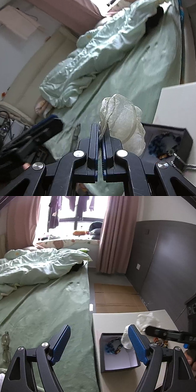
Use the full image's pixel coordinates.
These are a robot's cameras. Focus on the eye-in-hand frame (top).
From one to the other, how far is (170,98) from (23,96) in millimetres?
2093

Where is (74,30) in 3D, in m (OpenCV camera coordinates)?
(-0.430, -1.231, 2.162)

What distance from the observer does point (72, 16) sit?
73.41 inches

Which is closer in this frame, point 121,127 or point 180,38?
point 121,127

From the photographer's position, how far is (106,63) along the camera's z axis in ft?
2.414

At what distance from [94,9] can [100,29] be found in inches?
21.78

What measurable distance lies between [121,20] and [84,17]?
3.382 feet

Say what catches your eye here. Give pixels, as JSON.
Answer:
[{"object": "white gauze pouch", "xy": [124, 118]}]

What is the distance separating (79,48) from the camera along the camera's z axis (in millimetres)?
1483

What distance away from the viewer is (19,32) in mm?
1735

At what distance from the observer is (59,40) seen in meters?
2.256

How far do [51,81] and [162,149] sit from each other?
132.7 centimetres

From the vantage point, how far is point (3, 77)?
1.793 m

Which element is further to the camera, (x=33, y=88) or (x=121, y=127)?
(x=33, y=88)

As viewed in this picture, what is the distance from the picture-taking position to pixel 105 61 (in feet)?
2.399

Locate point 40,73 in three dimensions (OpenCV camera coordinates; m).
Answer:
(-0.969, -0.401, 2.041)

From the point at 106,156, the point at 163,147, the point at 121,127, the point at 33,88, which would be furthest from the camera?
the point at 33,88

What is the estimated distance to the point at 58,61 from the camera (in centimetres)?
219.7
